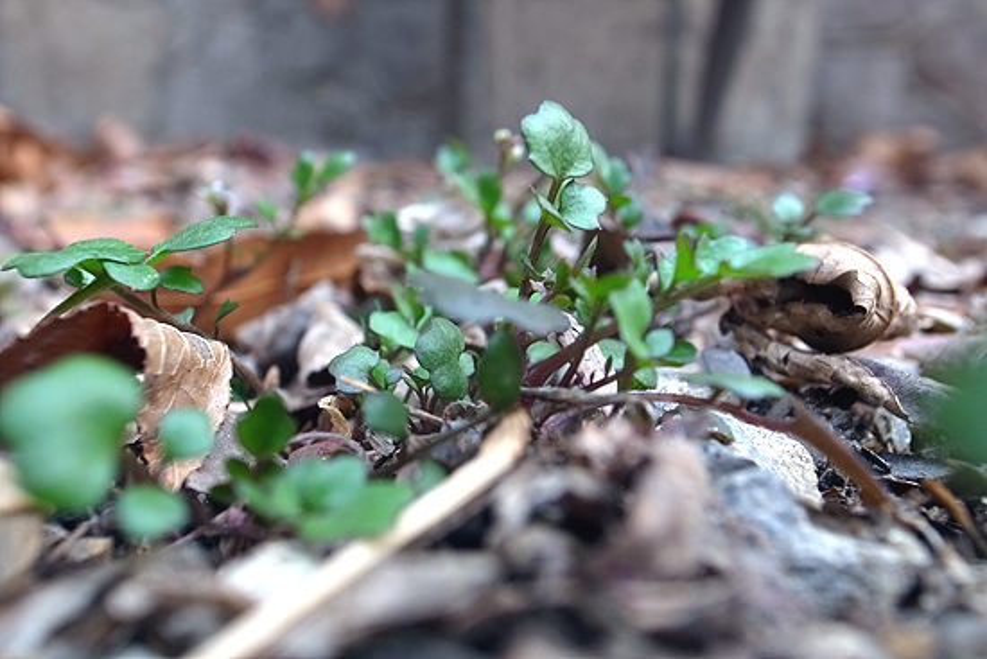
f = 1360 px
Of point 600,446 and the rounded green leaf located at 200,236, which one is farther from the camera? Return JSON.
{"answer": "rounded green leaf located at 200,236"}
is the camera less than 90 millimetres away from the pale dried leaf fragment located at 829,300
Return JSON.
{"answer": false}
Guess how far the plant stem located at 539,243 is from the lens. Use millimeters. Roughly is fine. Return JSON.
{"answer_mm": 211}
Judging from the image, how far is the small green leaf located at 485,304 from the plant stem located at 539,243, in millimeters? Roughly is fine. Return JSON.
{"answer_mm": 45}
In this picture, how far from the camera is the small green leaf located at 485,304, in millimeters? Roughly is fine. Return JSON.
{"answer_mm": 168}
